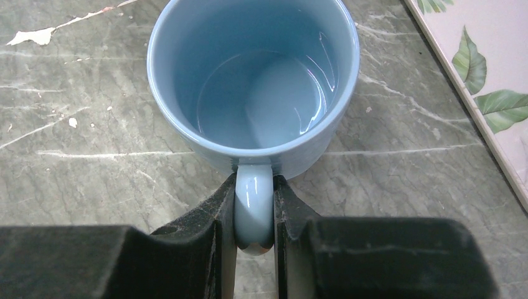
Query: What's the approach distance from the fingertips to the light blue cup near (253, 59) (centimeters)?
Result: About 7.7 cm, forward only.
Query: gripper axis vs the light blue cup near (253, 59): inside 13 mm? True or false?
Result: false
